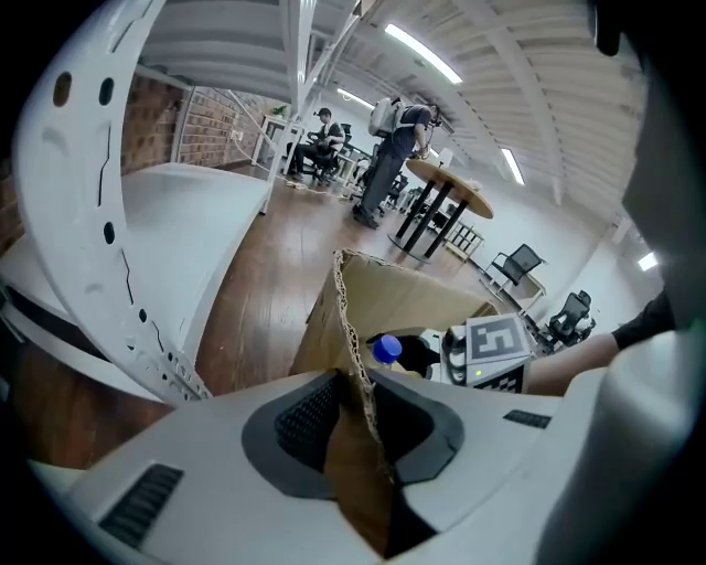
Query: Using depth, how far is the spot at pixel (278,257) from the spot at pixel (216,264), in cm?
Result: 42.0cm
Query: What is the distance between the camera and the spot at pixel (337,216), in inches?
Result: 58.0in
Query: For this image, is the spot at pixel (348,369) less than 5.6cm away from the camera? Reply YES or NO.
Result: NO
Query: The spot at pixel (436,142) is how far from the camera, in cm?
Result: 362.7cm
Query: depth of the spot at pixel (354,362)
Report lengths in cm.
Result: 9.9cm
